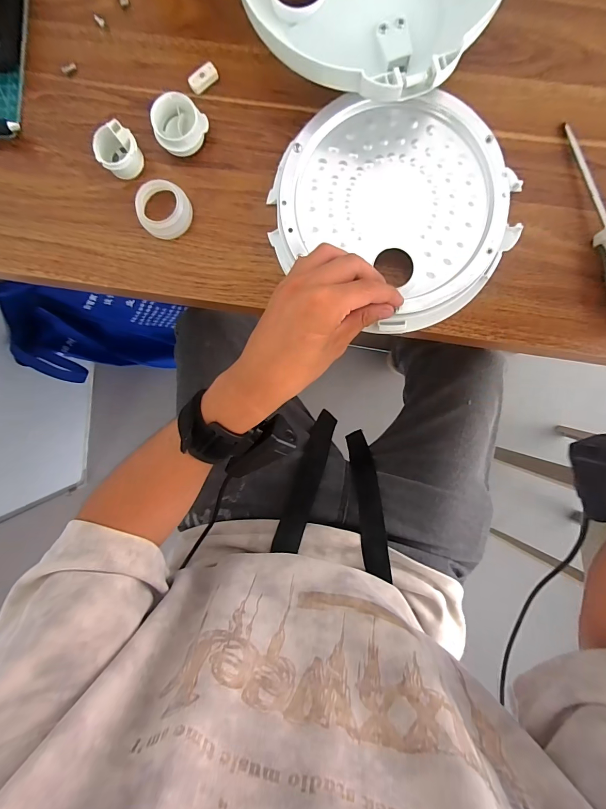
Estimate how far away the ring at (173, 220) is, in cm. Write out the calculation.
Endpoints: (162, 179), (163, 240)
Real span: about 5.2 cm
Apparent span = sqrt((163 - 162)^2 + (240 - 179)^2) = 61 px
Focal length: about 350 px
Depth = focal length * real span / apparent span = 350 * 5.2 / 61 = 29.8 cm
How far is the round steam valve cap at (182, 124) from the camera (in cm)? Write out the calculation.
Endpoints: (179, 92), (179, 157)
Real span: about 5.5 cm
Apparent span = 157 - 92 = 65 px
Depth = focal length * real span / apparent span = 350 * 5.5 / 65 = 29.6 cm
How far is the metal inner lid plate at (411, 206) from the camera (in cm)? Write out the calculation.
Endpoints: (268, 233), (521, 233)
Real span: about 21.1 cm
Apparent span = 521 - 268 = 253 px
Depth = focal length * real span / apparent span = 350 * 21.1 / 253 = 29.2 cm
